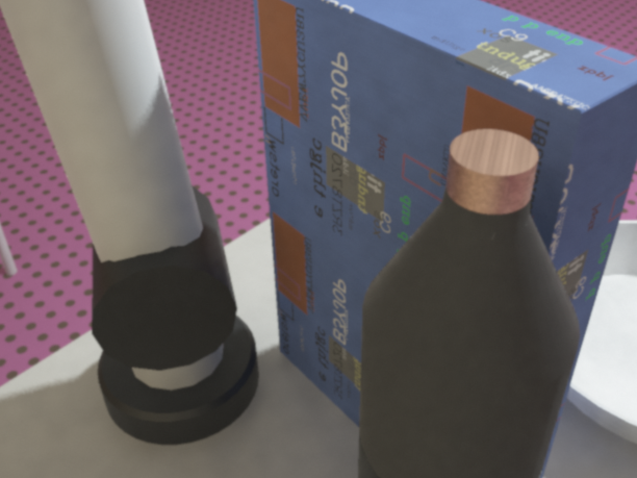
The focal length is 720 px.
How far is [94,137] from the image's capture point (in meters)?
0.386

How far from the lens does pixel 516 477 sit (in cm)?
30.3

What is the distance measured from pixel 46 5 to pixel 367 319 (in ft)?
0.691

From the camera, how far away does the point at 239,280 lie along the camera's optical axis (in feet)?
2.170

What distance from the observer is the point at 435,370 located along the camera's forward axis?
265 millimetres

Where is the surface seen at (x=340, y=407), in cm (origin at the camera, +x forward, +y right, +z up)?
(54.4, 1.7, -12.6)

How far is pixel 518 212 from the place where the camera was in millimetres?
249

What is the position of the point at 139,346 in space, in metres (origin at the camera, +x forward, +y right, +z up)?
(0.467, -0.115, -0.069)

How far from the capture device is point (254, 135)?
2.600m

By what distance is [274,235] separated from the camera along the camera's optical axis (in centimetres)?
51.2

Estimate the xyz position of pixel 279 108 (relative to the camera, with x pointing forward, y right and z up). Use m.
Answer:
(0.435, -0.024, 0.079)

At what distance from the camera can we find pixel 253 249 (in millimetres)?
696

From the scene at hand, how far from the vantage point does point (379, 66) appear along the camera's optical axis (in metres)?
0.345
